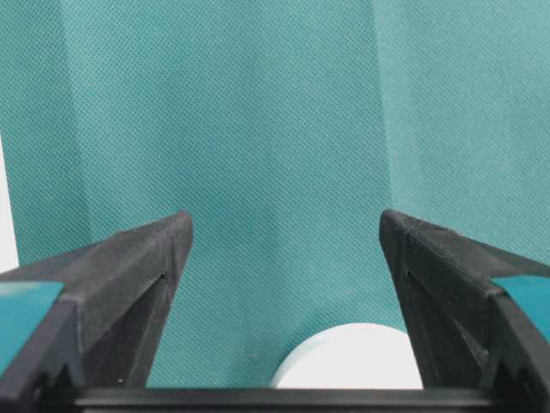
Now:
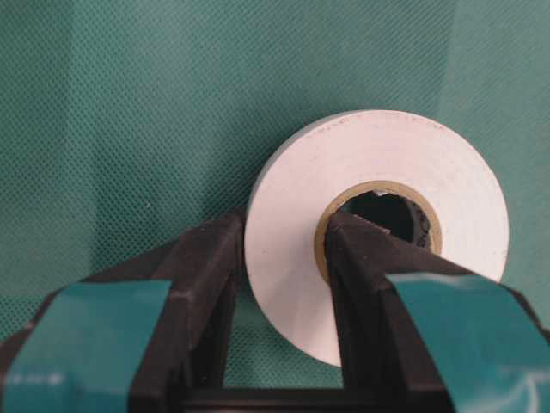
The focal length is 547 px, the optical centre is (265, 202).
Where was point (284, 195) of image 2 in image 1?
out of view
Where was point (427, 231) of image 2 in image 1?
out of view
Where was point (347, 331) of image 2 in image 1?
on the gripper
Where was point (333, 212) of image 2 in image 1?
moved
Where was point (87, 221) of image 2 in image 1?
out of view
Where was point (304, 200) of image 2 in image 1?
out of view
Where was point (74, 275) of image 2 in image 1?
out of view
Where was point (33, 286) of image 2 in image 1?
out of view
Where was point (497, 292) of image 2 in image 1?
on the gripper
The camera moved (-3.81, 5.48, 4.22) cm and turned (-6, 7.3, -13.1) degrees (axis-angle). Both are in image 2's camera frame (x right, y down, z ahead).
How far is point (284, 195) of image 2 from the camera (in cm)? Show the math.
Match in image 1: out of view, so can't triangulate
Depth by eye ≈ 14.4 cm
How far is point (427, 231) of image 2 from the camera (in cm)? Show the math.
Match in image 1: out of view, so can't triangulate
Depth by eye ≈ 15.0 cm
